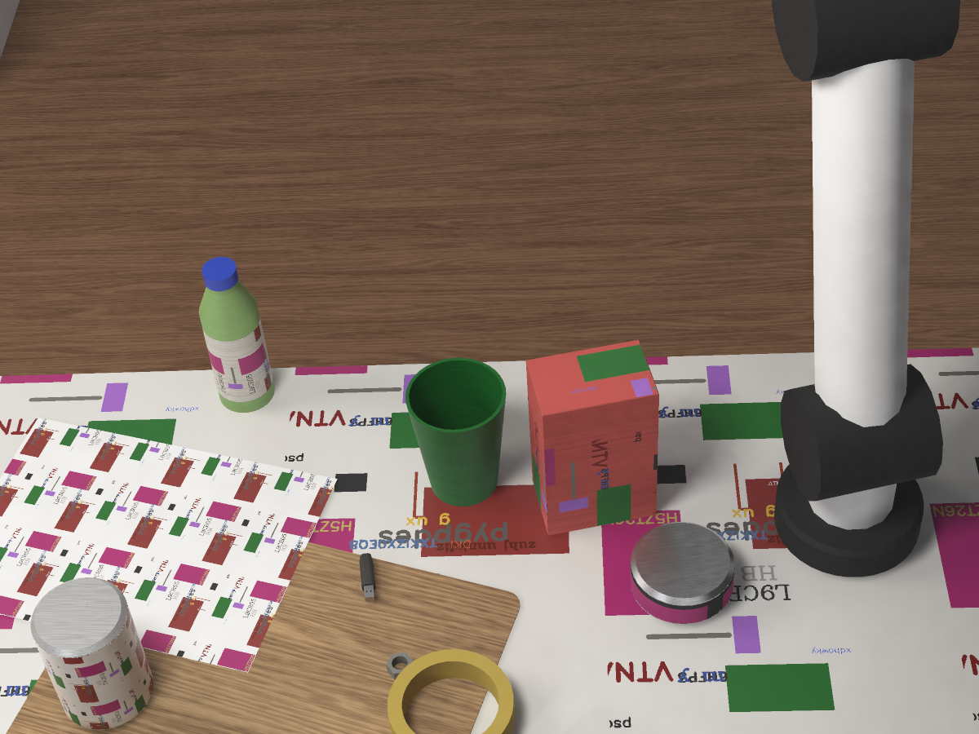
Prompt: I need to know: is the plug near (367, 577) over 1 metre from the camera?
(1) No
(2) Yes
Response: (2)

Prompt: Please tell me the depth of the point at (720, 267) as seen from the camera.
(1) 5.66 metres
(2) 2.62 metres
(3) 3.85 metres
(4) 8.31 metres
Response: (2)

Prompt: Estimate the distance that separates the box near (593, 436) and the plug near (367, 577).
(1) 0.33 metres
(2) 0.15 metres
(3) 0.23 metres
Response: (3)

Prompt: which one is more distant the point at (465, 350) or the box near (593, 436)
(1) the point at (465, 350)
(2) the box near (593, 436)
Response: (1)

